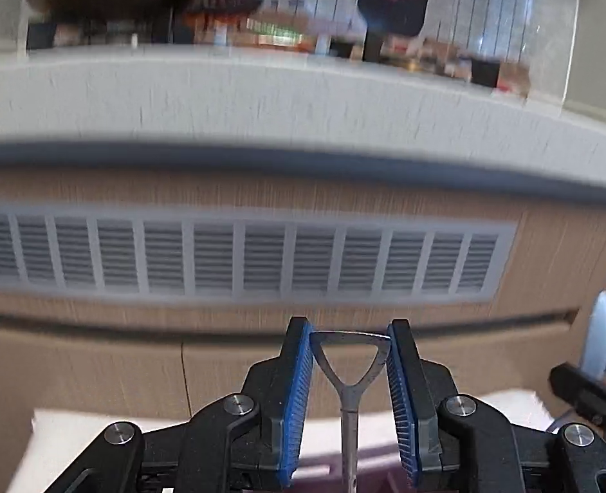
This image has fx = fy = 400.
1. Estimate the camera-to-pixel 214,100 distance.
around 21.8 centimetres
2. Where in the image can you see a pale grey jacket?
no pale grey jacket visible
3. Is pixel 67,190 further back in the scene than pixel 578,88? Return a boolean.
false
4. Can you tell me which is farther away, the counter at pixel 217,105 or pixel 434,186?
pixel 434,186
